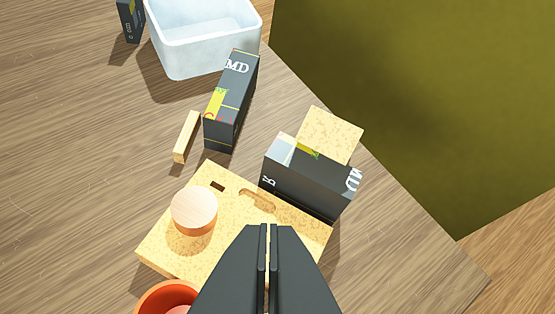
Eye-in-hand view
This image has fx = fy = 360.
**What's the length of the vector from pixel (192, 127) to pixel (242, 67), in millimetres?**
Roughly 86 mm.

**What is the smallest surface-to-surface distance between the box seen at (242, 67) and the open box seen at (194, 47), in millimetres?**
Roughly 24 mm.

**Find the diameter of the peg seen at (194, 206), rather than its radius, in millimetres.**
Roughly 40 mm.

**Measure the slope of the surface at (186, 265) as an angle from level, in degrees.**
Roughly 0°.

